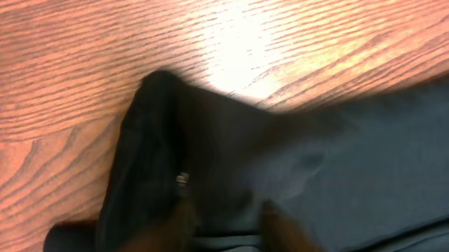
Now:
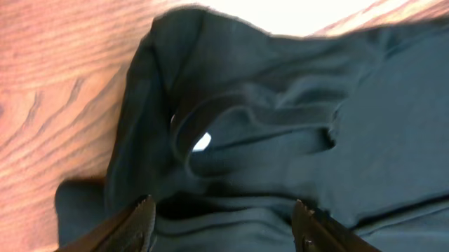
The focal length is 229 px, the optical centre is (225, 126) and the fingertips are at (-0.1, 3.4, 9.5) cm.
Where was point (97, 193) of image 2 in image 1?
[88, 239]
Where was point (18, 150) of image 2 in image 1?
[10, 197]
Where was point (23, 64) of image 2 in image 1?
[23, 115]
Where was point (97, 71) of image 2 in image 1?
[93, 121]
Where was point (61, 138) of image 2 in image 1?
[54, 184]
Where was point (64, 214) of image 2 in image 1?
out of view
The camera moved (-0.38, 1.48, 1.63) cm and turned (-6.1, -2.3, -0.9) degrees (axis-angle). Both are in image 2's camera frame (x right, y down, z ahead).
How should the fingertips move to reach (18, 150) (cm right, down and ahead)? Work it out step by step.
Match in image 1: (10, 197)
Lens distortion: small
With the camera's turn undone = (10, 197) rotated by (6.1, 2.3, 0.9) degrees = (31, 166)
Parallax in y = 166 - 150 = 16 px
Pixels from centre = 166 - 126 = 40 px
Depth = (focal length * move down - pixels from centre * move ahead) / parallax = (229 * 1.48 - 40 * 1.63) / 16 = (338.92 - 65.2) / 16 = 273.72 / 16 = 17.1 cm
Right of the camera ~ -15.7 cm
Down from the camera ~ 1.8 cm
Offset = (right, down, depth) - fingertips = (-15.7, 1.8, 17.1) - (-0.1, 3.4, 9.5) = (-15.6, -1.6, 7.6) cm
Between the fingers? no
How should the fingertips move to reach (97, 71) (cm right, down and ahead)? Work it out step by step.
Match in image 1: (93, 121)
Lens distortion: small
With the camera's turn undone = (93, 121) rotated by (6.1, 2.3, 0.9) degrees = (104, 95)
Parallax in y = 95 - 71 = 24 px
Pixels from centre = 95 - 126 = -31 px
Depth = (focal length * move down - pixels from centre * move ahead) / parallax = (229 * 1.48 - (-31) * 1.63) / 24 = (338.92 - (-50.53)) / 24 = 389.45 / 24 = 16.2 cm
Right of the camera ~ -9.2 cm
Down from the camera ~ -4.0 cm
Offset = (right, down, depth) - fingertips = (-9.2, -4.0, 16.2) - (-0.1, 3.4, 9.5) = (-9.1, -7.4, 6.7) cm
Between the fingers? no
